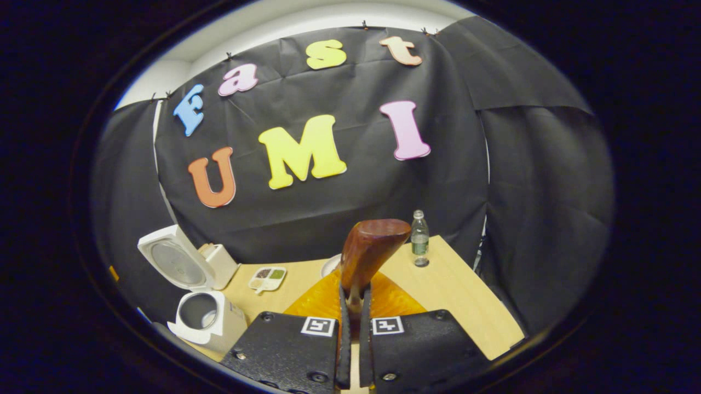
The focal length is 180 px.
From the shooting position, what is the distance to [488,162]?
0.74 metres

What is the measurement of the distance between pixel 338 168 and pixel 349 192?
132mm

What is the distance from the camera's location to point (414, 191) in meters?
0.78

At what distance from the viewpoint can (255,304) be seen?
46.1cm

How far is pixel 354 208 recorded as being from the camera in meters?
0.78

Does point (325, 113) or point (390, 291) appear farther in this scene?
point (325, 113)

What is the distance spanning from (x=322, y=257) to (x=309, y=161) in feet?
1.74

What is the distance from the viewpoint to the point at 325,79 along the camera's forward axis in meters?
0.64

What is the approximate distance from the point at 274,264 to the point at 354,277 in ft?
2.59

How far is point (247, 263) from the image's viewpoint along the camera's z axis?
2.727ft

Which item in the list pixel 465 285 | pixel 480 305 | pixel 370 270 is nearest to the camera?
pixel 370 270

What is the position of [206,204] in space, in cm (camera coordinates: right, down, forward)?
(-77.9, 2.2, 70.2)

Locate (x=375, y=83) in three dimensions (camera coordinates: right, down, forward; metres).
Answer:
(0.113, -0.628, 0.654)

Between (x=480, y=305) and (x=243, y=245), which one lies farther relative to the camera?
(x=243, y=245)

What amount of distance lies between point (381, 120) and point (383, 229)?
756 mm

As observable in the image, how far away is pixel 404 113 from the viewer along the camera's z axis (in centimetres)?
68.5

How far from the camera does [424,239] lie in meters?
0.51
